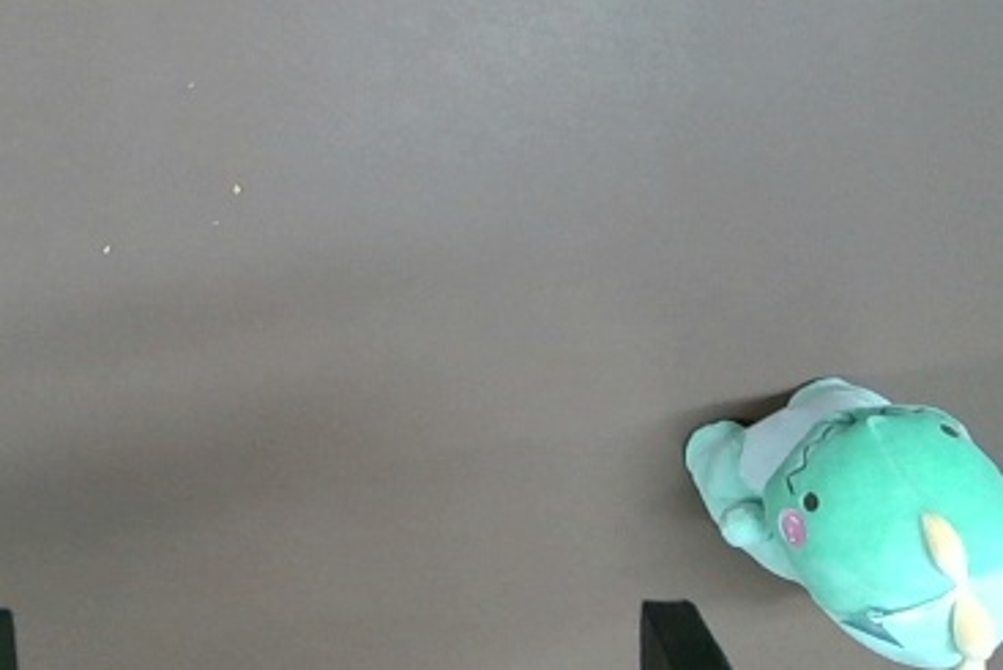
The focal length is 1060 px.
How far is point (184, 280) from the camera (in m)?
0.599
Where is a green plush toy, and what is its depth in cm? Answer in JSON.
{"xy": [864, 496], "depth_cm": 43.8}
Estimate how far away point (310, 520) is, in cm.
61.3
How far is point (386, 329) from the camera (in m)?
0.602
